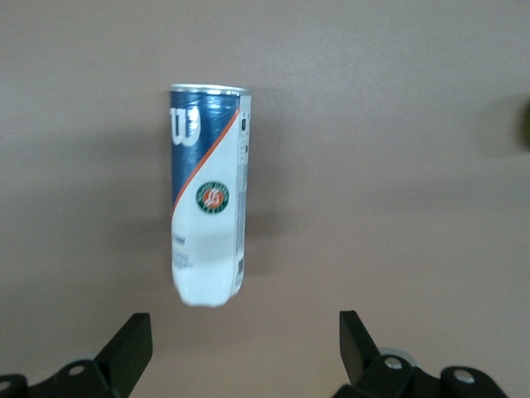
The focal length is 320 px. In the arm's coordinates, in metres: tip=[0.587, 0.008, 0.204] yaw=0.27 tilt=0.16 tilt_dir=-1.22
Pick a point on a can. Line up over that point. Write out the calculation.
Can: pixel (210, 115)
Going straight down, the gripper lands at: (253, 203)
Gap right in the image ≈ -0.033 m
Gap up in the image ≈ 0.098 m
Image right, in the arm's axes = (cos(yaw), sin(yaw)) = (cos(0.27), sin(0.27)) = (0.964, 0.267)
Image up, in the arm's axes = (-sin(yaw), cos(yaw)) = (-0.267, 0.964)
Move = gap right * image right + gap up * image up = -0.033 * (0.964, 0.267) + 0.098 * (-0.267, 0.964) = (-0.058, 0.086) m
Goal = tip + move = (0.587, 0.008) + (-0.058, 0.086) = (0.529, 0.094) m
Length of the move = sqrt((-0.058)^2 + 0.086^2) = 0.104 m
Lined up to begin with (within 0.02 m)? 0.104 >= 0.02, so no
